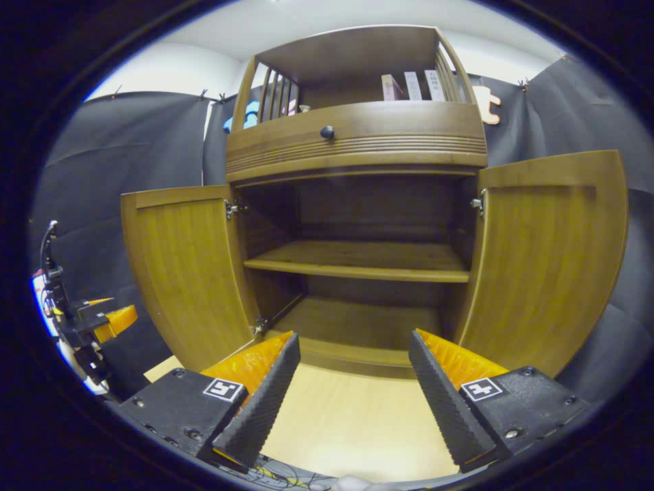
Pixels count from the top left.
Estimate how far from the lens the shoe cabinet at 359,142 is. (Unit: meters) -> Roughly 0.350 meters.
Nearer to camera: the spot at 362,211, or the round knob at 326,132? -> The round knob at 326,132.
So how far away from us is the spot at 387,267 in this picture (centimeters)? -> Roughly 43.9 centimeters.
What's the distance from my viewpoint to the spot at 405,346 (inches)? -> Roughly 21.0 inches.
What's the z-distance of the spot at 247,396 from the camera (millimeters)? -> Roughly 71 millimeters.
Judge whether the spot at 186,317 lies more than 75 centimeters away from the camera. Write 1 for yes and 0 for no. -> 0
